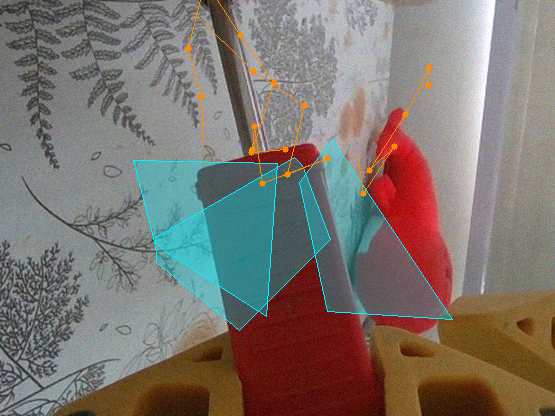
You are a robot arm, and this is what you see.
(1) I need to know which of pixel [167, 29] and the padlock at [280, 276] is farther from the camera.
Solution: pixel [167, 29]
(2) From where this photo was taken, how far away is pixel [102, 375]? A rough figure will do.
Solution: 18 cm
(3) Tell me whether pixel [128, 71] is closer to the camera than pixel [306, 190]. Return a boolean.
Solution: false
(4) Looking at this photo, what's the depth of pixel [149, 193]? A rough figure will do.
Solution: 19 cm
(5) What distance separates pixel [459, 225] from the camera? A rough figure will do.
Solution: 64 cm
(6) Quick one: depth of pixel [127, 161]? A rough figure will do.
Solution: 17 cm
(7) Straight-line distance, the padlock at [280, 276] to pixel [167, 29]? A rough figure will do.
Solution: 13 cm
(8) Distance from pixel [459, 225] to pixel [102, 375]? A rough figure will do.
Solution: 55 cm
